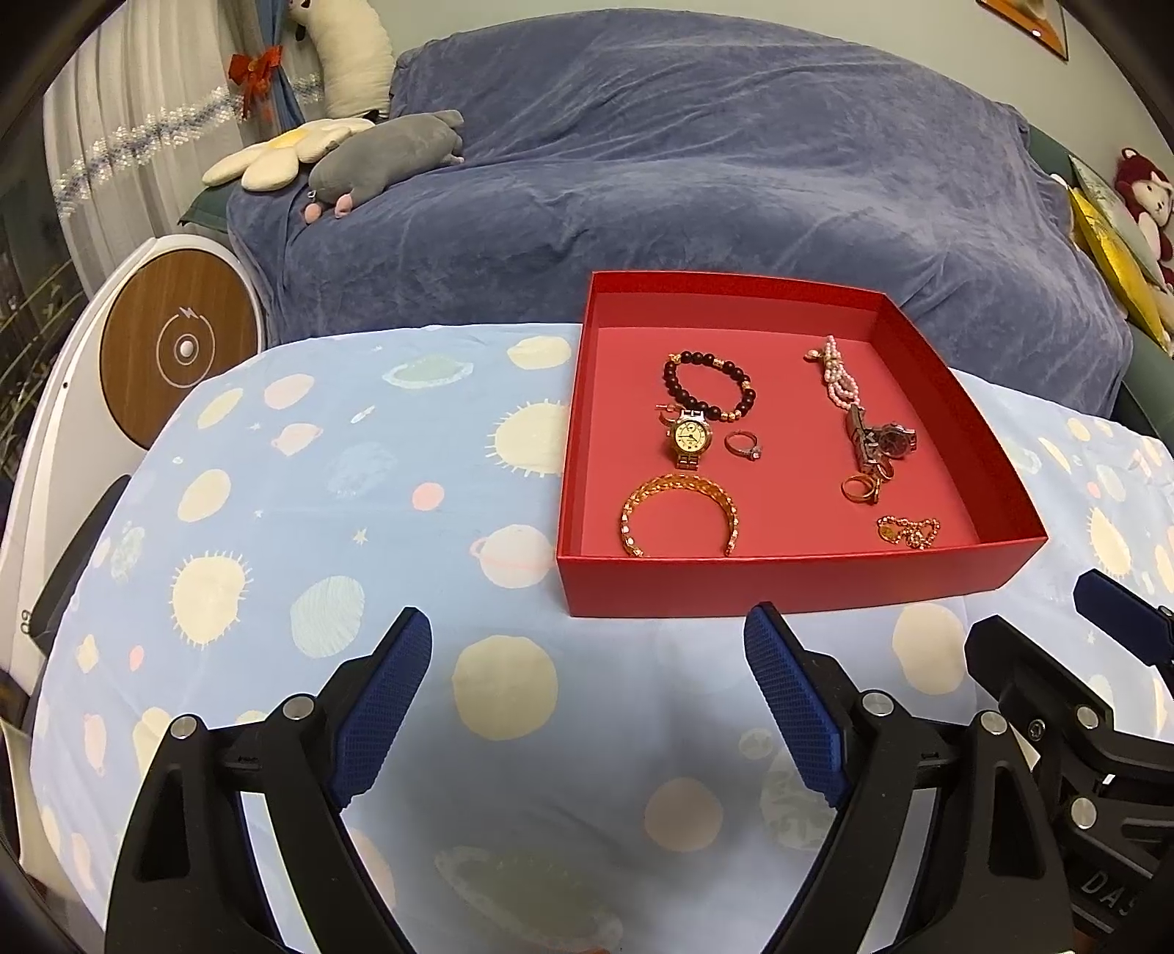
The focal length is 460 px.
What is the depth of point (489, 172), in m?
0.787
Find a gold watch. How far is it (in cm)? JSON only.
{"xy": [690, 435], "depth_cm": 23.5}
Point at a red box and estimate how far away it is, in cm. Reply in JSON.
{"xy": [613, 448], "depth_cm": 25.6}
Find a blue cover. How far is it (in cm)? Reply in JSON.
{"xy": [625, 137], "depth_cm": 83.7}
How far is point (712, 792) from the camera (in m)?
0.140
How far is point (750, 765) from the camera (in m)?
0.145
